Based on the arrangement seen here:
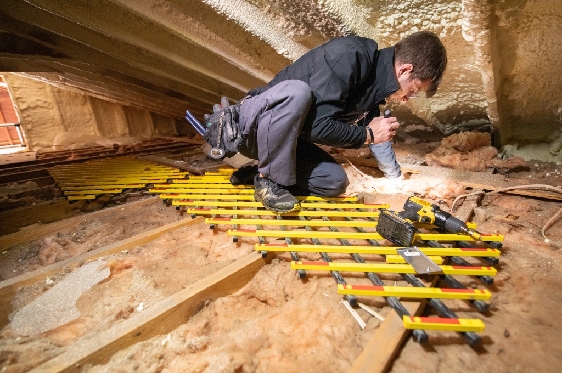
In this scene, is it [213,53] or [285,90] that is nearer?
[285,90]

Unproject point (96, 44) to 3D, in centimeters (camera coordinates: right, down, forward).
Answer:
(-146, -113, 191)

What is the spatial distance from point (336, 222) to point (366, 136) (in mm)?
523

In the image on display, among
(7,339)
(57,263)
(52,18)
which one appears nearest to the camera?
(7,339)

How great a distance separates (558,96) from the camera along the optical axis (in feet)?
4.95

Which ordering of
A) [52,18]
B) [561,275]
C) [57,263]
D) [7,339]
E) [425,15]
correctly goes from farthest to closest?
[52,18], [425,15], [57,263], [561,275], [7,339]

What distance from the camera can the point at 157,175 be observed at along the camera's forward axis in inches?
89.8

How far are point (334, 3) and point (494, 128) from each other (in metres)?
1.59

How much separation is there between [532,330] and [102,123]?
575cm

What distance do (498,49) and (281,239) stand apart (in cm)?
160

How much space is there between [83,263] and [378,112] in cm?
189

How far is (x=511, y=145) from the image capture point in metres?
2.04

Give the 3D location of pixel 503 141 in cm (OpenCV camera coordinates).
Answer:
(187, -38, 203)

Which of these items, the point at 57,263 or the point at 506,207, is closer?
the point at 57,263

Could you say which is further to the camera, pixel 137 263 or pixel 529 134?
pixel 529 134

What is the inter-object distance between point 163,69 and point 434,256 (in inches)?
107

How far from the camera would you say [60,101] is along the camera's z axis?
402 centimetres

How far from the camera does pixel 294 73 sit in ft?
4.44

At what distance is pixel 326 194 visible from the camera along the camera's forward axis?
5.15 ft

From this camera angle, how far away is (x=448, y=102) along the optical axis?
1816 mm

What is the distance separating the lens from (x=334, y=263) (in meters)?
0.91

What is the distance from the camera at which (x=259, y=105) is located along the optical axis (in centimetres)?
127

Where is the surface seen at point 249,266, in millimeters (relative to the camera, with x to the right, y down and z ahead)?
(-127, 329, 984)
